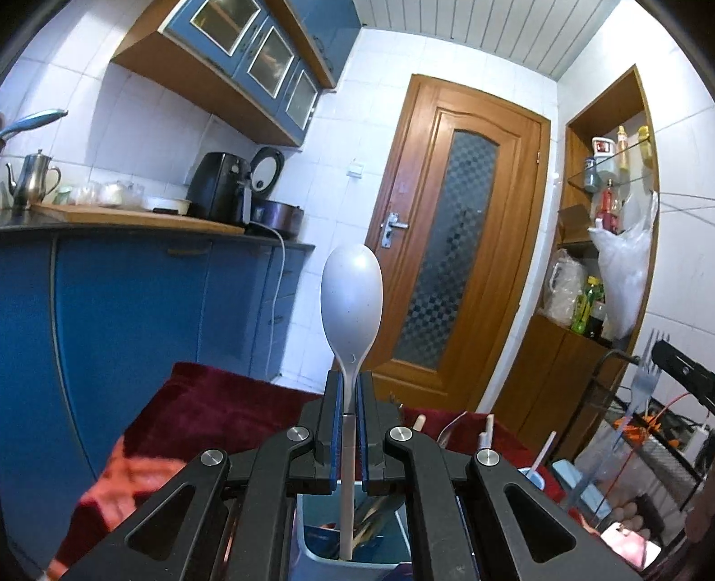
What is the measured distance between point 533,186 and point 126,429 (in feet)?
5.660

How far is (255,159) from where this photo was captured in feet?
3.807

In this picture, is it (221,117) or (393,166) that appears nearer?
(221,117)

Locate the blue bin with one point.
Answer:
(313,546)

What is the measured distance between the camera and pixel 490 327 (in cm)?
132.5

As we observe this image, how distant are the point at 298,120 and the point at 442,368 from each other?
1.511 meters

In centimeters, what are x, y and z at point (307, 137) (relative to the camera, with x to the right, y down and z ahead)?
(-27.4, -86.7, 138.7)

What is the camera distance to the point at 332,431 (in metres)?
0.078

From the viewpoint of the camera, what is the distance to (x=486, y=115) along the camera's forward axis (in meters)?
1.200

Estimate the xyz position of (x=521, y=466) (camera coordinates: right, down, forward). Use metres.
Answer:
(0.254, 0.264, 0.309)

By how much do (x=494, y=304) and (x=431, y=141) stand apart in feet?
2.964

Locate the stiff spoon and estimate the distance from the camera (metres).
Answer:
[352,305], 0.118 metres

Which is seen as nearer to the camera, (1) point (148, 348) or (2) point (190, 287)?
(1) point (148, 348)

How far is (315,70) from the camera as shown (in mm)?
1122

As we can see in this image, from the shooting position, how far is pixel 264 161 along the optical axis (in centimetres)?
122.8

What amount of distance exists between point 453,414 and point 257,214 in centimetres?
112.9

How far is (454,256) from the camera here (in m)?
1.327

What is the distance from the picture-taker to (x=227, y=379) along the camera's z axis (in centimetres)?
36.9

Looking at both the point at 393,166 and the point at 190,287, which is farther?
the point at 393,166
